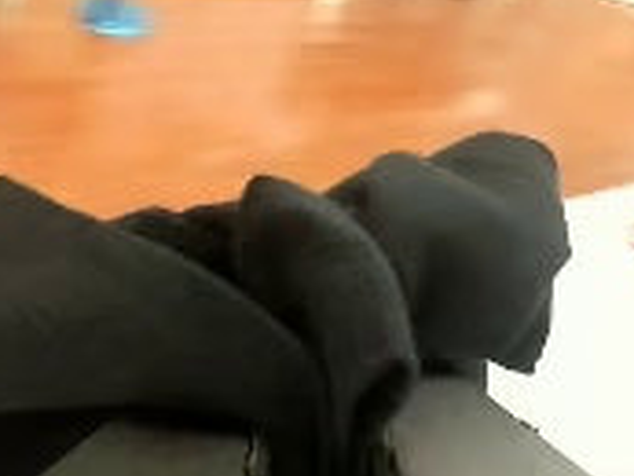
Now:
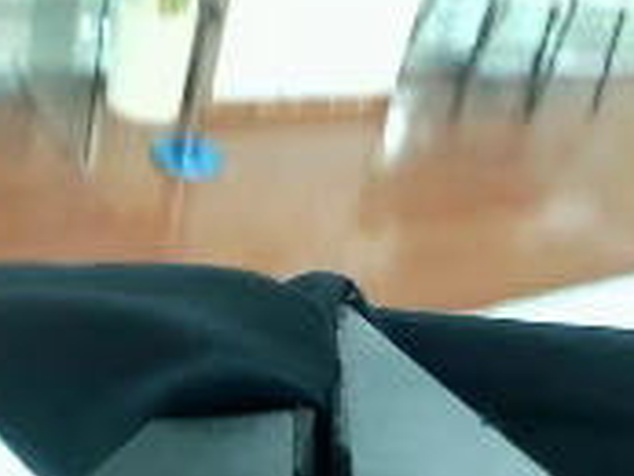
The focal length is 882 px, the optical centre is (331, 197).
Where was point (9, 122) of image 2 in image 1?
out of view
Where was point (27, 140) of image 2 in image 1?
out of view
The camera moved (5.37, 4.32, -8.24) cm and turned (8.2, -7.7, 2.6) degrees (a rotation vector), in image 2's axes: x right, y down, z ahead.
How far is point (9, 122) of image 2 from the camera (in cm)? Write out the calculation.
Same point in image 1: out of view, so can't triangulate
Estimated depth ≈ 134.7 cm
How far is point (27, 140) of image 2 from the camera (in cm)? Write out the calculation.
Same point in image 1: out of view, so can't triangulate
Estimated depth ≈ 131.4 cm
